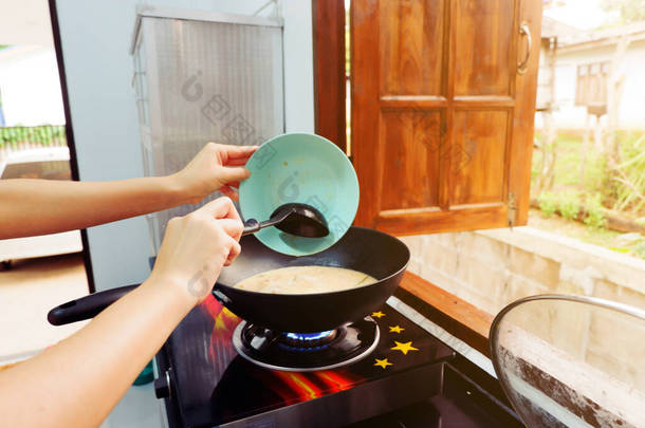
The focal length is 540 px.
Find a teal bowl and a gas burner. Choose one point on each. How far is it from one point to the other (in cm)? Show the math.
Teal bowl: pixel (301, 185), depth ~ 80.5 cm
Gas burner: pixel (306, 346), depth ~ 70.8 cm
Gap in the image plane ~ 21.5 cm
Depth gap = 80.5 - 70.8 = 9.7 cm
Distance = sqrt(gap in the image plane**2 + depth gap**2) = sqrt(21.5**2 + 9.7**2) = 23.6 cm
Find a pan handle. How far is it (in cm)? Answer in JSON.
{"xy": [87, 305], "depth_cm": 68.1}
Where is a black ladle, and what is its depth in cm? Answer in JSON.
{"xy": [293, 221], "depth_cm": 74.8}
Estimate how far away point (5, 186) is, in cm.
70.8
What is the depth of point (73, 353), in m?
0.414
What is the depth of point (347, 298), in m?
0.611
